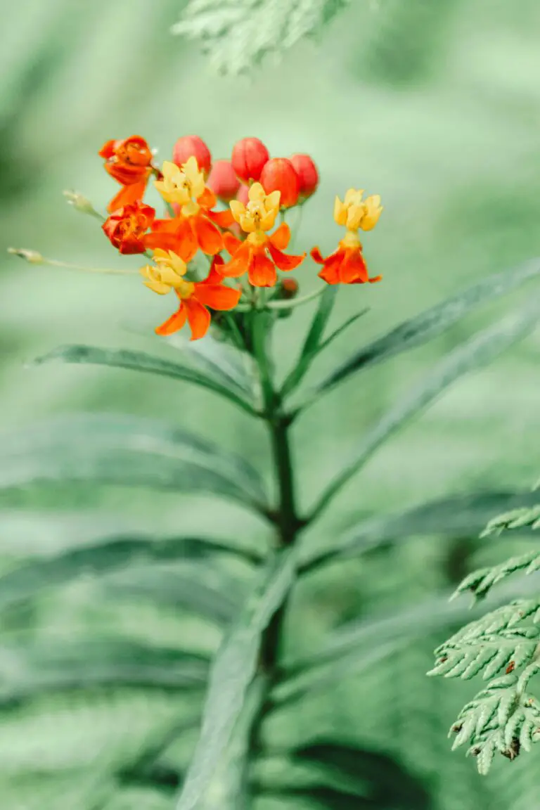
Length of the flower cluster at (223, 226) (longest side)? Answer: 1.7 inches
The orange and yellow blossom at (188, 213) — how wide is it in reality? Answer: 0.5 inches
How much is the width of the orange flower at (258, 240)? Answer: 0.5 inches
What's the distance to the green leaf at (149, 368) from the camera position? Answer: 8.5 inches
